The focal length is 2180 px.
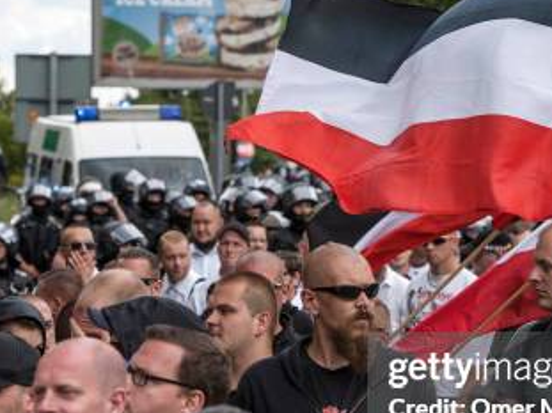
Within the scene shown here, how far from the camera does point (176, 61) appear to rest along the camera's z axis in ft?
155

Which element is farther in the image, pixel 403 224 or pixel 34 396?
pixel 403 224

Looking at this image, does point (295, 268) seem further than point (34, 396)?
Yes

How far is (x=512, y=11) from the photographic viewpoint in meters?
8.80

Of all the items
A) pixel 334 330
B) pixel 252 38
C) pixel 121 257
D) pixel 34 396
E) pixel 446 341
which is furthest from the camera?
pixel 252 38

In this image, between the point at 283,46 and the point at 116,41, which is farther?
the point at 116,41

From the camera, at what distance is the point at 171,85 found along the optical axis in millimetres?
46578

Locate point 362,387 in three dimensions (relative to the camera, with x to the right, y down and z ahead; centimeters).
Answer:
(28, 58, 699)

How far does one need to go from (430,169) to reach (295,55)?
125 centimetres

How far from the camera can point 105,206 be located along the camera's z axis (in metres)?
20.7

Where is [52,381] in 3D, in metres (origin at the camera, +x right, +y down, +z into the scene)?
(-0.61, 0.48, 5.91)

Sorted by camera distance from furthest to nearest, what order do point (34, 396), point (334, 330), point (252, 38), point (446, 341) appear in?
point (252, 38) → point (446, 341) → point (334, 330) → point (34, 396)

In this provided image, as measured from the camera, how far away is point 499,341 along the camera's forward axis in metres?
7.90

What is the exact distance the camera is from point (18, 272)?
18501mm

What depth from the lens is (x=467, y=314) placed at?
28.9ft

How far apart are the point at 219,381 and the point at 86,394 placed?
783 millimetres

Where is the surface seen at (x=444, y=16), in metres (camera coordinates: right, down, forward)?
(0.71, -0.80, 9.17)

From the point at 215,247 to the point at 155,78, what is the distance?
1212 inches

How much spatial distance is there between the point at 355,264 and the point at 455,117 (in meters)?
1.67

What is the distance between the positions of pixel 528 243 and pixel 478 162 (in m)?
0.49

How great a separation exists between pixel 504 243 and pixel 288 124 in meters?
5.88

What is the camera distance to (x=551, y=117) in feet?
27.9

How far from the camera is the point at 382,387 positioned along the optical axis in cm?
696
